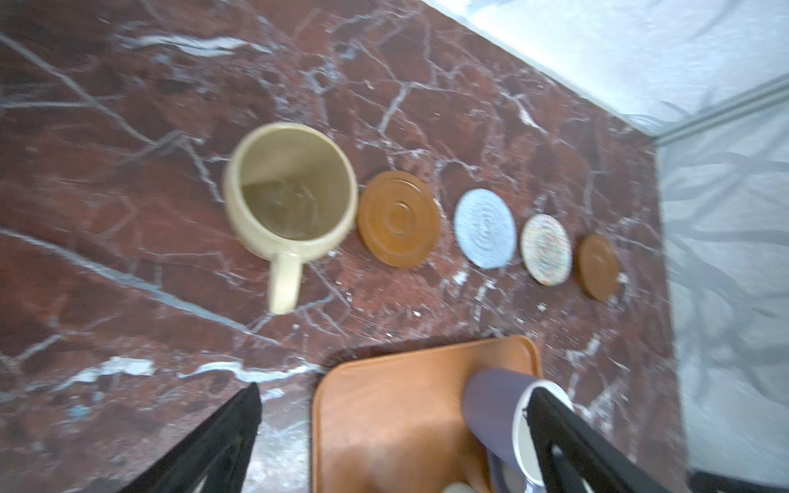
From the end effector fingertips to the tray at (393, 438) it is 25 centimetres.
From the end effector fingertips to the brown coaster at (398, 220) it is 25 centimetres.
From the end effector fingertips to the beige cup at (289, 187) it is 24 centimetres.
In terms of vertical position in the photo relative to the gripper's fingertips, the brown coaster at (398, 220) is further up.
